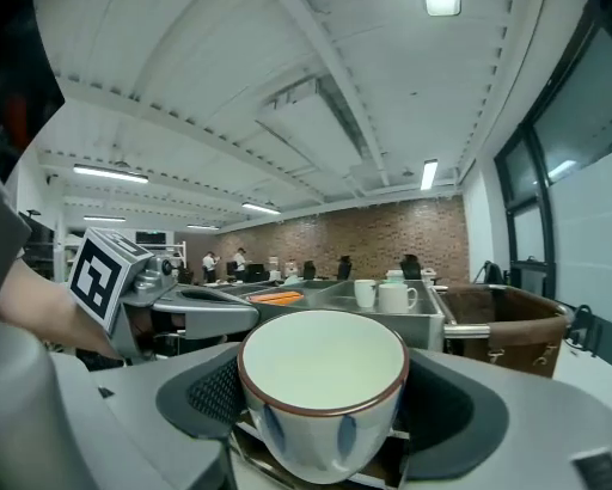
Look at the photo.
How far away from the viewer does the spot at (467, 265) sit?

About 3.059 m.

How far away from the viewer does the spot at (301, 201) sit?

About 5.019 m.

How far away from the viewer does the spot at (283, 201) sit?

About 4.996 m.

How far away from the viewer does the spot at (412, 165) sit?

About 3.072 m.

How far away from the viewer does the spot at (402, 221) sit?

About 3.874 m.

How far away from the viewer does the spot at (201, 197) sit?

About 4.568 m.

